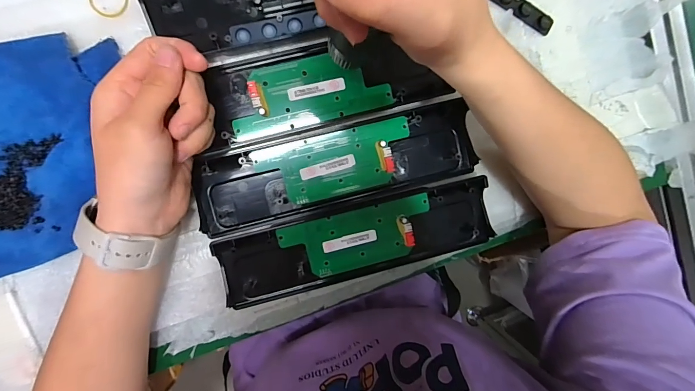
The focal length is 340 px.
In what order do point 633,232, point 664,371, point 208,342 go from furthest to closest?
point 208,342
point 633,232
point 664,371

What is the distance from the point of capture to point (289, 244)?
301 millimetres

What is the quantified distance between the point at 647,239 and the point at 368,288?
0.729ft

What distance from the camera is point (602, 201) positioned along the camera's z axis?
0.259m

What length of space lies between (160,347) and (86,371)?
81 millimetres

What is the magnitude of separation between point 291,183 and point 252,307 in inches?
4.81

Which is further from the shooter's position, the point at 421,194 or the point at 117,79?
the point at 421,194

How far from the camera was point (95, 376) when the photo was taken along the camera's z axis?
9.41 inches

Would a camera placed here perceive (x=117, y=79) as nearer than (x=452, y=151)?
Yes

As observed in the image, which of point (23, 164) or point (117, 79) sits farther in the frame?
point (23, 164)

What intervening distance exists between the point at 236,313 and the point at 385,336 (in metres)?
0.135

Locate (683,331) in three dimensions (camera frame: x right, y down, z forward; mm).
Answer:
(214, 86, 219)

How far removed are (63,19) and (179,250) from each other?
0.205m

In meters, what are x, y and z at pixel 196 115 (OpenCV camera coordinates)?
(-0.097, -0.051, 0.222)

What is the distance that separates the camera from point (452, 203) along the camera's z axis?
32.3cm

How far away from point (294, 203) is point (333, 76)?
115mm

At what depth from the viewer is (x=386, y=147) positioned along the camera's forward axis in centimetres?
29.9

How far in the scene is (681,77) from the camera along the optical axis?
1.154 ft

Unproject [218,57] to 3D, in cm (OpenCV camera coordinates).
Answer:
(-10.8, -11.6, 28.8)

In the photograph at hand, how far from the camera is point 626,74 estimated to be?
0.336 metres

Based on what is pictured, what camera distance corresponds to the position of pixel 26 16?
269 millimetres

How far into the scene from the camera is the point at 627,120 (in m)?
0.337

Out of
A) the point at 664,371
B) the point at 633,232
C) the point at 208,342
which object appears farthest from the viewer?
the point at 208,342
